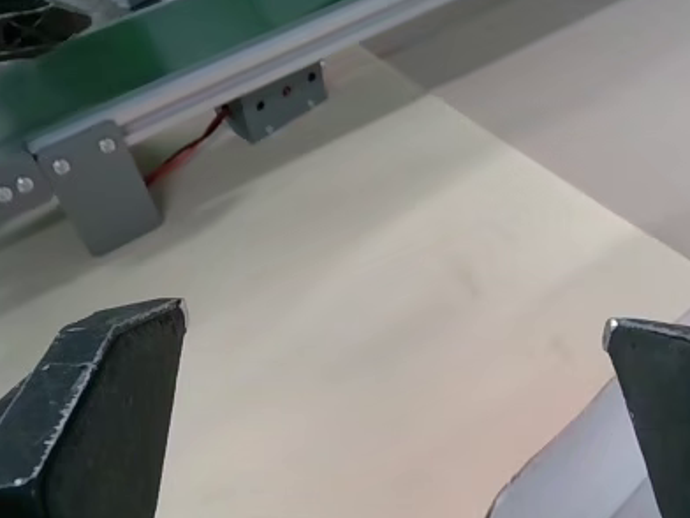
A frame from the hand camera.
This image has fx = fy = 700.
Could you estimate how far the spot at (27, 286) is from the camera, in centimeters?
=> 35.8 centimeters
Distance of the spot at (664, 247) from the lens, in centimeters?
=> 31.1 centimeters
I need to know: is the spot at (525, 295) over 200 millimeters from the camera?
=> Yes
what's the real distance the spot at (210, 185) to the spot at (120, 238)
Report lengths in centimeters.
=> 5.9 centimeters
